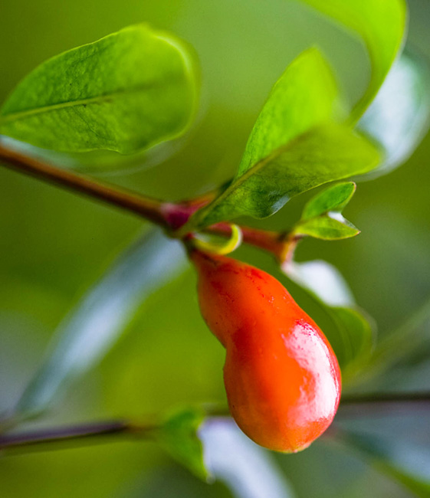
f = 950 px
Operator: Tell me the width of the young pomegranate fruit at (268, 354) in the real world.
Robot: Approximately 0.4 inches.
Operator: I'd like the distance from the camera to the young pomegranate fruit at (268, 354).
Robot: Approximately 4.0 inches.
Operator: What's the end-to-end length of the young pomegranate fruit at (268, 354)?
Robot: Approximately 0.9 inches.
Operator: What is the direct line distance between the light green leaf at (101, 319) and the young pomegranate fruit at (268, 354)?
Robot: Approximately 2.5 inches.
